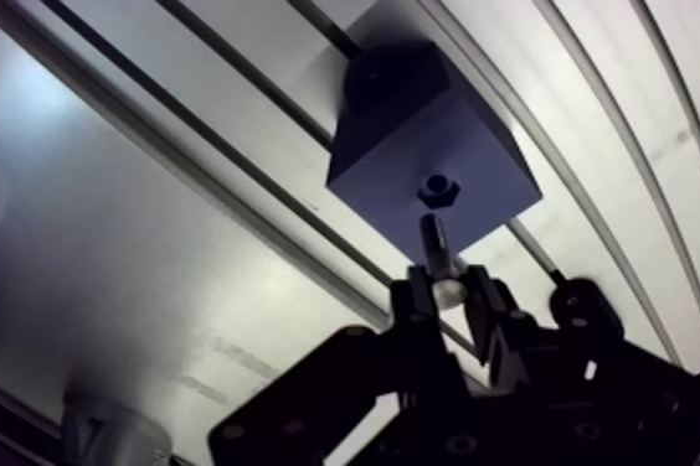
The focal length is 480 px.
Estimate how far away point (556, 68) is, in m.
0.24
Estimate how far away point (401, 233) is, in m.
0.23
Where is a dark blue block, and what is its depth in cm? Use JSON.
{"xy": [421, 130], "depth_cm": 20.0}
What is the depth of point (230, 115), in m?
0.27
